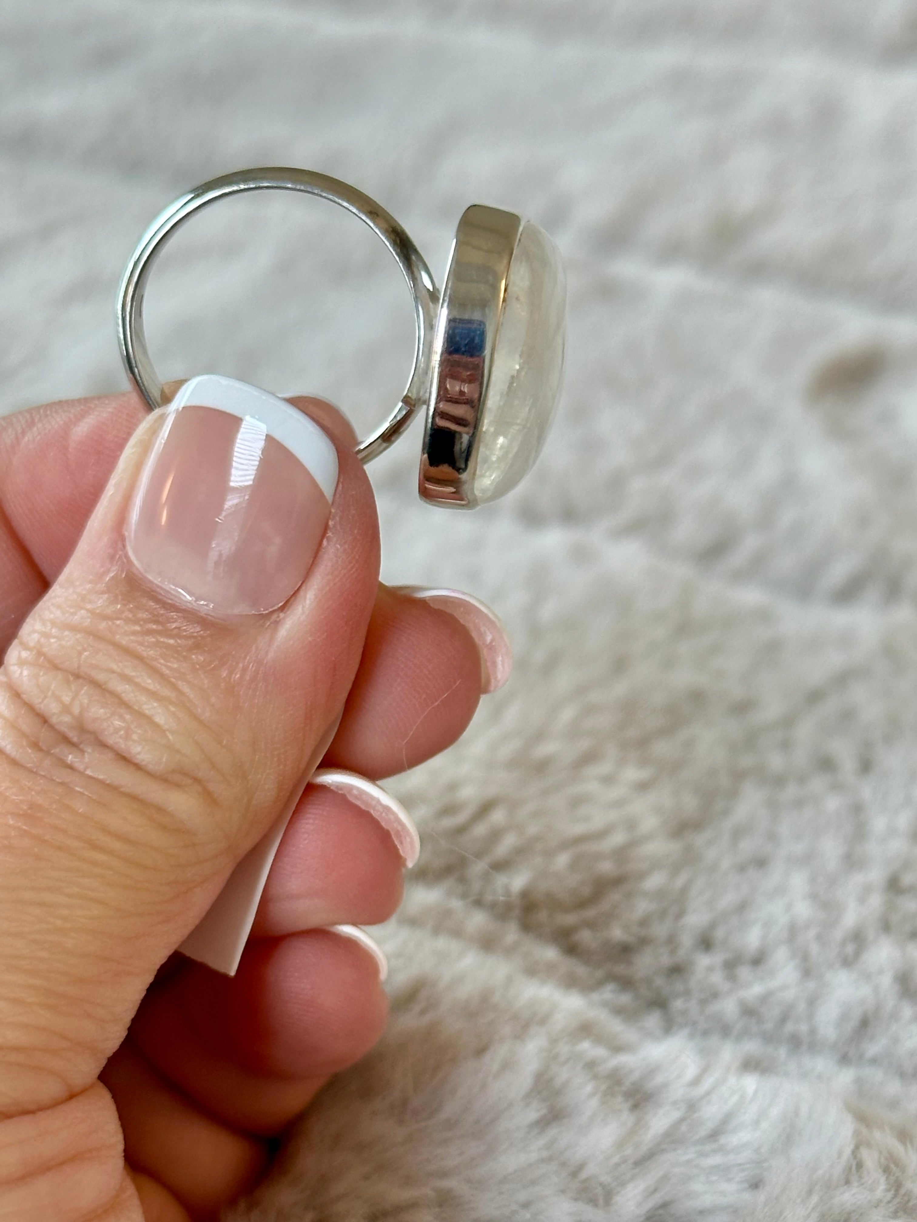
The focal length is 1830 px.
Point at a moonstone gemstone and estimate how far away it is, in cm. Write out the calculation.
Position in the image: (522, 365)
Edges: (500, 495), (544, 234)
Span in the image = sqrt((544 - 500)**2 + (495 - 234)**2) = 265 px
Actual span ~ 1.7 cm
Depth = focal length * actual span / span in the image = 1830 * 1.7 / 265 = 11.7 cm
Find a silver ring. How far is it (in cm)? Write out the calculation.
Position in the image: (311, 188)
Edges: (132, 254), (435, 311)
Span in the image = sqrt((435 - 132)**2 + (311 - 254)**2) = 308 px
Actual span ~ 2.1 cm
Depth = focal length * actual span / span in the image = 1830 * 2.1 / 308 = 12.5 cm
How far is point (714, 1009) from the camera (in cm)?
13.4
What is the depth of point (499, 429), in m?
0.115
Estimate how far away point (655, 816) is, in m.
0.145
